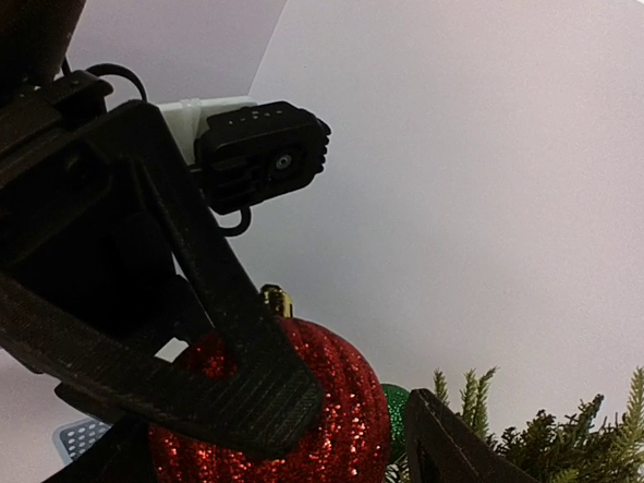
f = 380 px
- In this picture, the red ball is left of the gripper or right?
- right
